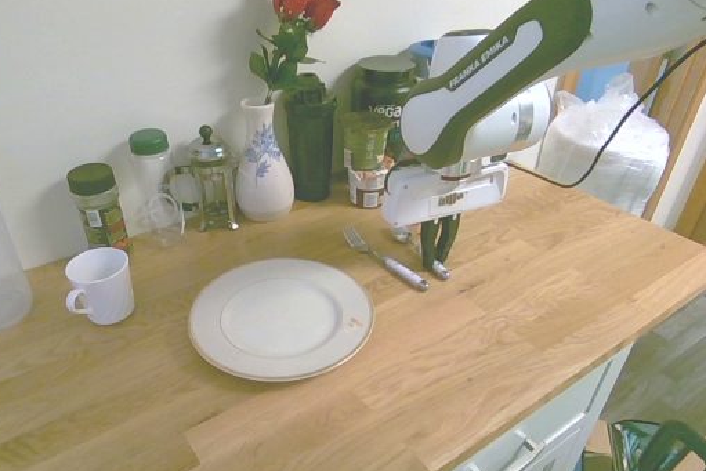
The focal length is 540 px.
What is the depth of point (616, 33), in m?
0.43
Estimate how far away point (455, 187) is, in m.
0.78
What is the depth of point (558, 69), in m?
0.47
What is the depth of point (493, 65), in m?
0.51
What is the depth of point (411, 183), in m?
0.74
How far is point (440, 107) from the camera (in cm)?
57.2
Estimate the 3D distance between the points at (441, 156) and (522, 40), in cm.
15.1
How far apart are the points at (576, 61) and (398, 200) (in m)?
0.32
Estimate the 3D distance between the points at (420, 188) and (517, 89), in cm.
26.7
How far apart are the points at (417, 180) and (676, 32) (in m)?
0.36
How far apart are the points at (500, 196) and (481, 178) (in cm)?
5.4
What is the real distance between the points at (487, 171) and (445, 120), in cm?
23.2
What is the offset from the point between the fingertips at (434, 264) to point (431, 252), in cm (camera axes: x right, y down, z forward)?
-1.2, -1.9, -3.3
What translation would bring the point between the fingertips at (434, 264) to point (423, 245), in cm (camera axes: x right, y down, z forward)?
-2.3, -3.0, -2.4
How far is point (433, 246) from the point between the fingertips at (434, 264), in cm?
4.8
